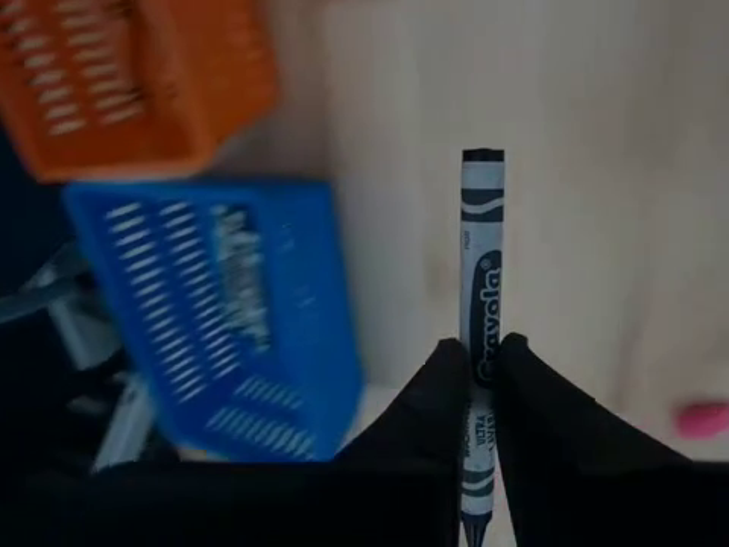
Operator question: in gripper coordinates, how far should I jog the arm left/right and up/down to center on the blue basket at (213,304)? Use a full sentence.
Aligning the claw with the blue basket at (213,304) in the tool frame takes 13.5 cm left and 6.1 cm down.

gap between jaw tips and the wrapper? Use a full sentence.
The gap from the gripper tips to the wrapper is around 1.0 cm.

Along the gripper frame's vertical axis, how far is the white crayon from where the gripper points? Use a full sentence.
In the eye-in-hand camera, the up/down gap between the gripper's aim and the white crayon is 2.5 cm up.

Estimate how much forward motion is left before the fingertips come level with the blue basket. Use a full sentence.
Along the gripper's pointing direction, the blue basket lies ahead of the fingertips by 16.7 cm.

